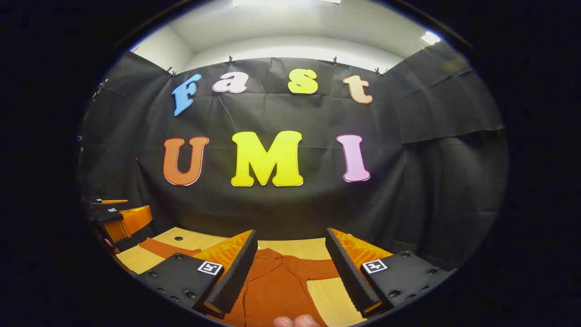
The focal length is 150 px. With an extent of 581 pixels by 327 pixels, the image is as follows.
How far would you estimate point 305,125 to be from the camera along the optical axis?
2.567 ft

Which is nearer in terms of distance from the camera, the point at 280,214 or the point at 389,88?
the point at 280,214

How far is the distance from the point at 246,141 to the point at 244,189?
0.903 feet

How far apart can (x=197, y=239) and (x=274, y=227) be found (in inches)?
17.92

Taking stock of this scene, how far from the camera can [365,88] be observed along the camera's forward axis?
34.49 inches

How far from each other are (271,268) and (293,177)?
0.496 meters

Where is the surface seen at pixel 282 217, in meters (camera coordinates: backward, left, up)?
(-0.708, 0.046, -0.292)

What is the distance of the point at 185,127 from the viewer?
63.5 centimetres

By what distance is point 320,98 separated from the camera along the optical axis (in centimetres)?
82.3

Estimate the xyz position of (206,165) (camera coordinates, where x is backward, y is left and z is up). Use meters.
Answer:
(-0.668, 0.440, 0.007)

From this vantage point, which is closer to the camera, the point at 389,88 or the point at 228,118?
the point at 228,118

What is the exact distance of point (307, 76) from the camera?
2.714 ft

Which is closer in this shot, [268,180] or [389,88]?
[268,180]

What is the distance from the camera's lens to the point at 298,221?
2.365 feet

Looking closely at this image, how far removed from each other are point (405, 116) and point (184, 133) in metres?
1.455

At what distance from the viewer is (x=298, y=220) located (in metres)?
0.720

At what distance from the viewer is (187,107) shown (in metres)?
0.638

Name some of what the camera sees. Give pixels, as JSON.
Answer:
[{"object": "shirt", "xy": [272, 286]}]
